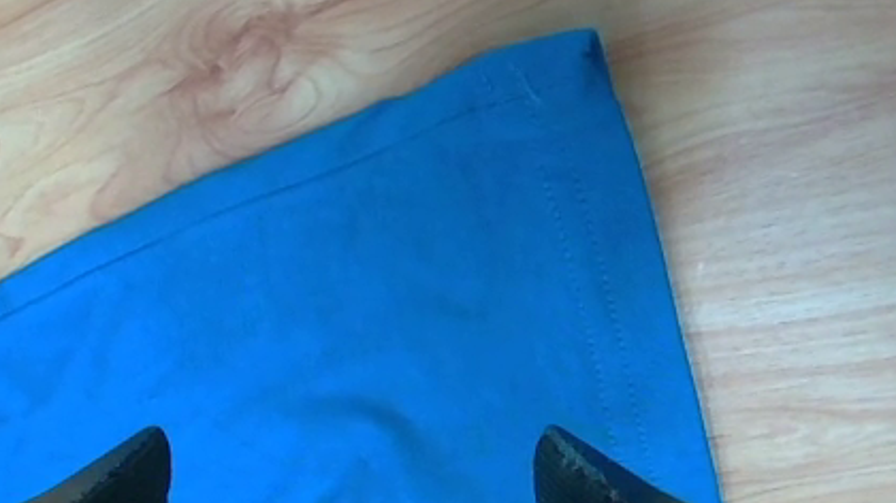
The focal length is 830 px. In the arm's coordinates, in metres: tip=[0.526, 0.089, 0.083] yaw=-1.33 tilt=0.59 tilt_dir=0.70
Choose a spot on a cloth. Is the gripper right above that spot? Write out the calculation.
Cloth: pixel (353, 322)
Where the gripper would land: (424, 339)
Gap right in the picture ≈ -0.018 m
Gap up in the picture ≈ 0.002 m
Picture right, in the arm's axes = (cos(yaw), sin(yaw)) = (cos(-1.33), sin(-1.33)) = (0.238, -0.971)
Picture up, in the arm's axes = (-sin(yaw), cos(yaw)) = (0.971, 0.238)
Move = gap right × picture right + gap up × picture up = -0.018 × (0.238, -0.971) + 0.002 × (0.971, 0.238) = (-0.002, 0.018) m
Target = tip + move = (0.526, 0.089) + (-0.002, 0.018) = (0.524, 0.107) m
Length of the move = √((-0.002)² + 0.018²) = 0.018 m
Lined up (within 0.02 m)? 0.018 < 0.02, so yes
